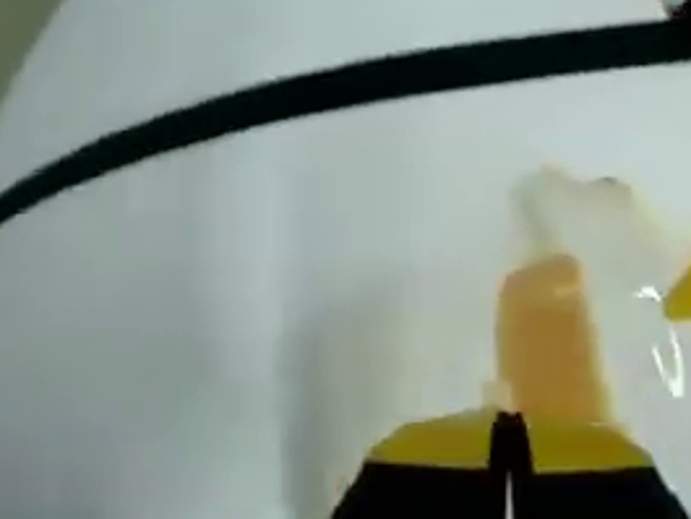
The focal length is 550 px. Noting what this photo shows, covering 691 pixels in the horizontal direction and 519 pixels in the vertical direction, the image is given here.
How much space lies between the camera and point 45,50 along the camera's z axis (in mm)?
149

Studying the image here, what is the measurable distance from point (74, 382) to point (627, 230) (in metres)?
0.362

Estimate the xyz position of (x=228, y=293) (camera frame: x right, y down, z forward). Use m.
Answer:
(-0.035, 0.011, 0.162)

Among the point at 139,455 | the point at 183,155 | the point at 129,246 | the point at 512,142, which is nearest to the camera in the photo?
the point at 139,455

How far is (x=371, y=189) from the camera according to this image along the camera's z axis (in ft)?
0.710

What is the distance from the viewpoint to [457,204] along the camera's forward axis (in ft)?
0.809

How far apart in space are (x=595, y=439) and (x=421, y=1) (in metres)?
0.291

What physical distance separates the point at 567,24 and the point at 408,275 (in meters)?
0.421

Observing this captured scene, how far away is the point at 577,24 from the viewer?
1.676 feet

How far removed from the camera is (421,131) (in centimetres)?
25.2

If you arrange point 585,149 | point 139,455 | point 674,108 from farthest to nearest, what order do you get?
point 674,108 → point 585,149 → point 139,455

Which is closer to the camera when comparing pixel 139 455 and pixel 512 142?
pixel 139 455

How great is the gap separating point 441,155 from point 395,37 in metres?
0.073

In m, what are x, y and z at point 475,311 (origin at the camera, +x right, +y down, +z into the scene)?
(0.054, 0.022, 0.224)

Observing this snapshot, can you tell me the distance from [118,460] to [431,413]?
0.354 ft

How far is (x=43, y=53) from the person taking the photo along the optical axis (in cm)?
14.7

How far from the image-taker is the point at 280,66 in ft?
0.695

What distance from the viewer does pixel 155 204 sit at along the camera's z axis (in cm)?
15.8

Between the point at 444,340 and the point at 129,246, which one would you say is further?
the point at 444,340

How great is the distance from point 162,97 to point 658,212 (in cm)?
41.6

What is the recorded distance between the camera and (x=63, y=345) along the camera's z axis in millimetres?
126

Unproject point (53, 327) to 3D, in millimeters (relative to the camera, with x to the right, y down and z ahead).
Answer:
(-76, 19, 126)

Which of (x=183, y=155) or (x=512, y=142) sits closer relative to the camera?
(x=183, y=155)
